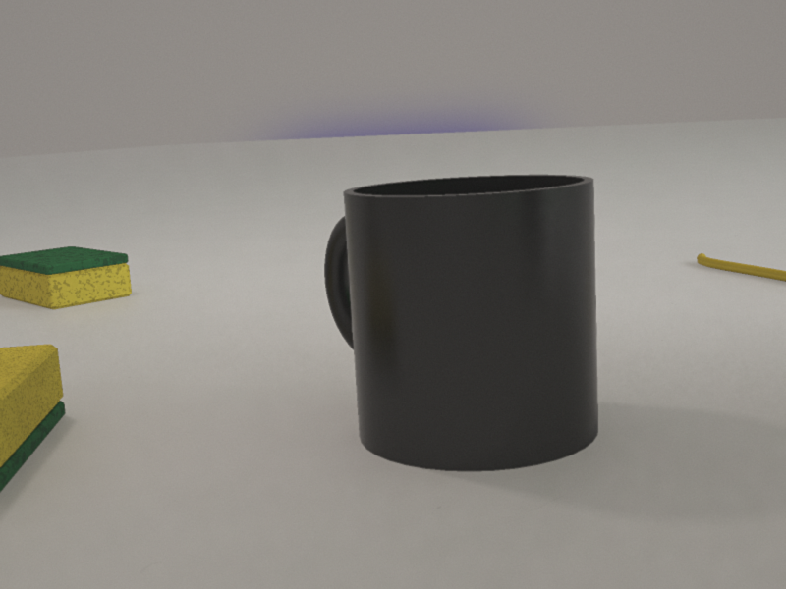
How much larger is the depth of the spot at pixel (260, 248) than that of the mug located at (470, 318)? Give it in mm.
Answer: by 555 millimeters
hey which is further back, the sponge located at (65, 277) or the spot at pixel (673, 454)
Answer: Looks like the sponge located at (65, 277).
How far away from the viewer does the spot at pixel (559, 454) sit? Give it in mm.
Answer: It's about 298 millimeters away.
What's the distance to the spot at pixel (160, 272) from the camera position? Give it in mm.
Answer: It's roughly 734 millimeters from the lens.
Estimate the distance that separates the spot at pixel (433, 267) and the sponge located at (65, 277). Give it in mm.
Answer: Approximately 386 millimeters.
Between the spot at pixel (402, 580) and the spot at pixel (433, 267), which is at greater depth?
Answer: the spot at pixel (433, 267)
